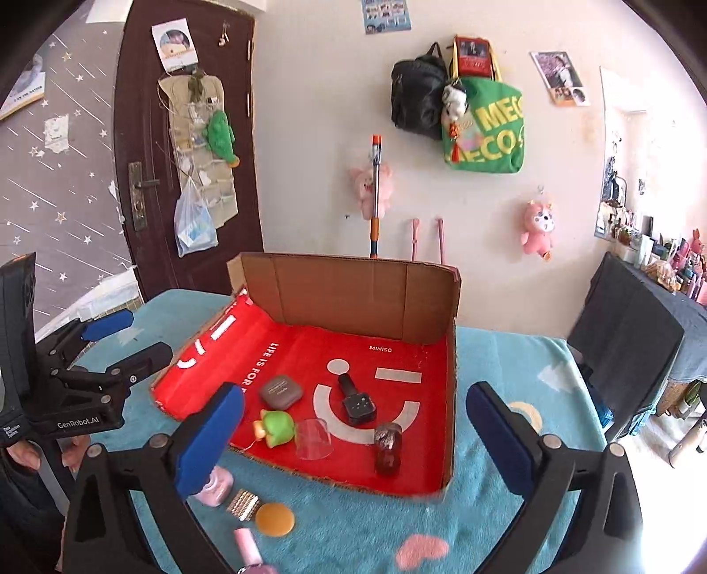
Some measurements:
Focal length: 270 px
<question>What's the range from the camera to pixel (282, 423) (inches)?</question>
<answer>10.6 in</answer>
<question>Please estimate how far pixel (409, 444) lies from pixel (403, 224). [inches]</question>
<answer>42.4 in</answer>
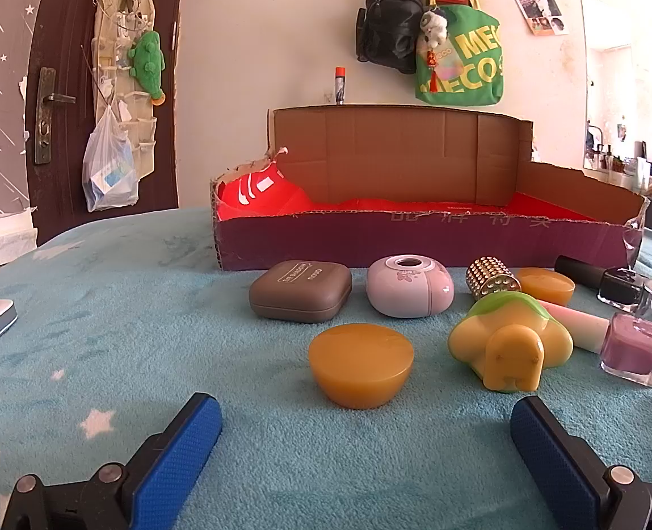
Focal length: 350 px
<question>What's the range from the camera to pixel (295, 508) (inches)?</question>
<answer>3.0 in</answer>
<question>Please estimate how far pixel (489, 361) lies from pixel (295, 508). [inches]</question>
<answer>3.1 in</answer>
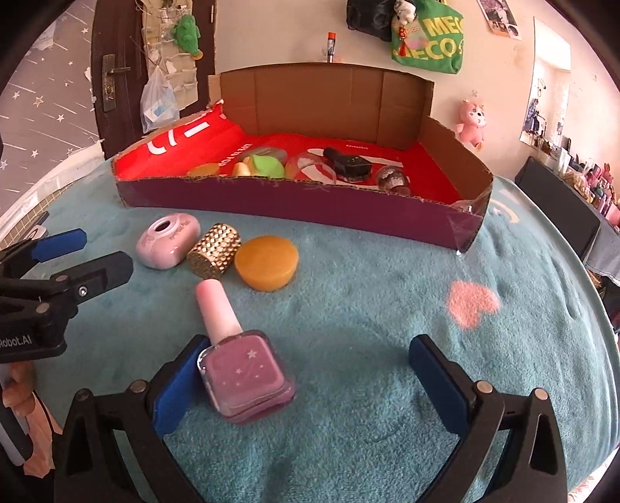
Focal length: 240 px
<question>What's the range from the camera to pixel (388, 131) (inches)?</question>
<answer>12.8 in</answer>
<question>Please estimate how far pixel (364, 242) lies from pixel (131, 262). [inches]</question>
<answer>6.2 in</answer>
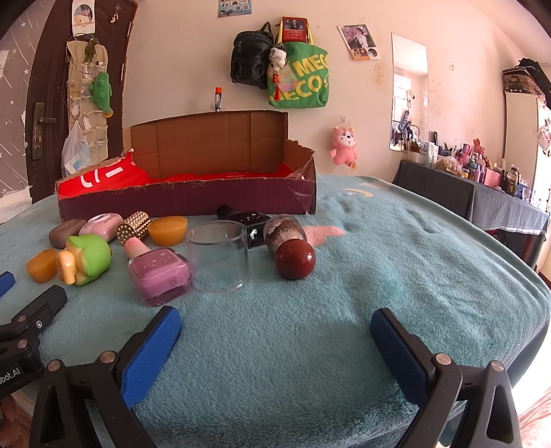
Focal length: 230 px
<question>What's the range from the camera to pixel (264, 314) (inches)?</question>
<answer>4.4 in</answer>
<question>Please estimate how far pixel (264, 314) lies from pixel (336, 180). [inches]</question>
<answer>17.2 in</answer>
